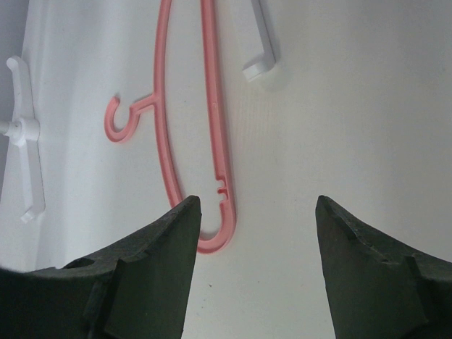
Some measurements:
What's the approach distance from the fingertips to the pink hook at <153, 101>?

249 mm.

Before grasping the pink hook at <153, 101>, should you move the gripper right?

no

